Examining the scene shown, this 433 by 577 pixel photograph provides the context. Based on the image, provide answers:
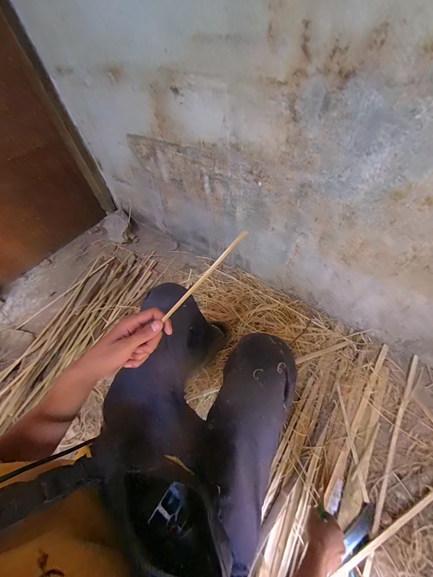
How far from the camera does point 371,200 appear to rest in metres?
0.583

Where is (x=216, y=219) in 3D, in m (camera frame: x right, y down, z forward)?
(-0.001, -0.325, 1.028)

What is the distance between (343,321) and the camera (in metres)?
0.974

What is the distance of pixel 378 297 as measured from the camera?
2.575 feet

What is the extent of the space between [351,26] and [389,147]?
0.235m

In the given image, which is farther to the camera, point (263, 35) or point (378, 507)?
point (378, 507)

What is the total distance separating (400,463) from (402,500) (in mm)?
95

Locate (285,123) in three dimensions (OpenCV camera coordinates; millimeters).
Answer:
(180, -433, 573)

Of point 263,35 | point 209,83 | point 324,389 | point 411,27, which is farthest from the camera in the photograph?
point 324,389

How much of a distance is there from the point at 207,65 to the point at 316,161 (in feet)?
1.313

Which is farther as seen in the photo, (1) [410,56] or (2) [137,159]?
(2) [137,159]

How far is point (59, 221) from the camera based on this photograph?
51.17 inches

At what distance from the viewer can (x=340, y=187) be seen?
1.998 ft

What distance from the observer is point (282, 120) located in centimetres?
57.1

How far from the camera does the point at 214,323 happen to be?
980 millimetres

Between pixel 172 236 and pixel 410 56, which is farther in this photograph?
pixel 172 236

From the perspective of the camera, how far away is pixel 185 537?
292 millimetres

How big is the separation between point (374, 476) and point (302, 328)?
512 millimetres

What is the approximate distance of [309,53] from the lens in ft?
1.519

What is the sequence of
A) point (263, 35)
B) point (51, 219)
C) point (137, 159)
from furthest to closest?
point (51, 219)
point (137, 159)
point (263, 35)

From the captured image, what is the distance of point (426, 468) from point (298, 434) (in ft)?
1.291

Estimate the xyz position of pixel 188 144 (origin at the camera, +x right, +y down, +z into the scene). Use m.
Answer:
(-0.104, -0.539, 0.820)

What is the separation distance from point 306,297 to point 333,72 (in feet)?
2.533
